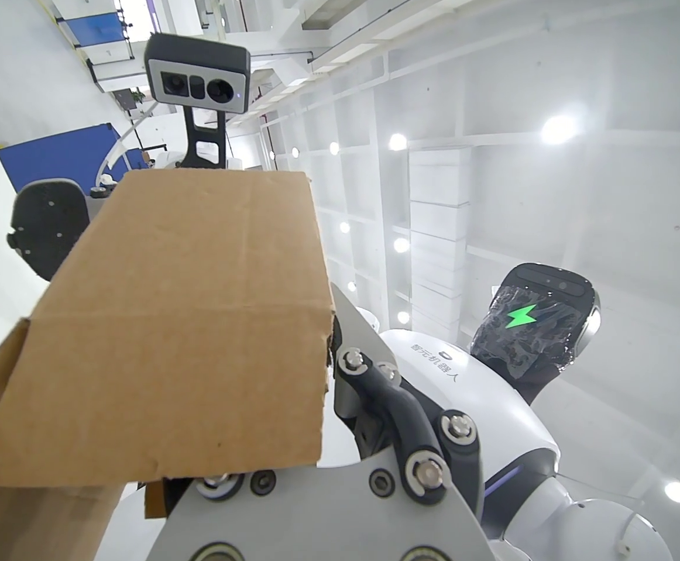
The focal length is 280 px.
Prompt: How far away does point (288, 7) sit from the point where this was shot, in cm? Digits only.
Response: 547.4

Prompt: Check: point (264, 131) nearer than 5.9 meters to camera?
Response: No.

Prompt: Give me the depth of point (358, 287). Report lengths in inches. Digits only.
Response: 320.3

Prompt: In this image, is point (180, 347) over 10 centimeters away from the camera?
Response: No.

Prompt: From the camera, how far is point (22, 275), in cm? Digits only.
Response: 39.6

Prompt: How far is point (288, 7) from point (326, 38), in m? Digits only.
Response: 1.003

